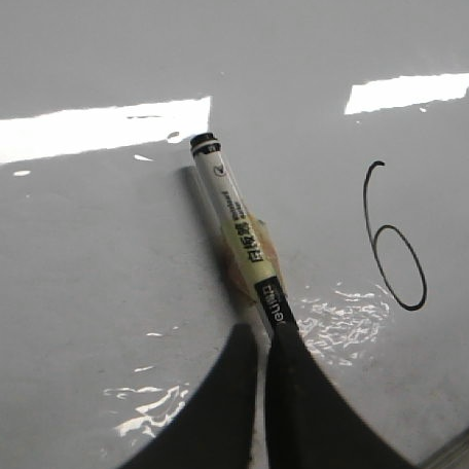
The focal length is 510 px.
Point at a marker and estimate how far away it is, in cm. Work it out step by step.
Position in the image: (237, 221)
Edges: (225, 240), (255, 227)
Apparent size = √((255 − 225)² + (240 − 227)²) = 33 px
Real size ≈ 1.6 cm
Depth = focal length × real size ÷ apparent size = 510 × 1.6 ÷ 33 = 24.7 cm
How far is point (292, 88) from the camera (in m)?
0.32
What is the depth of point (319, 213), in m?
0.29
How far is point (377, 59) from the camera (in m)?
0.36
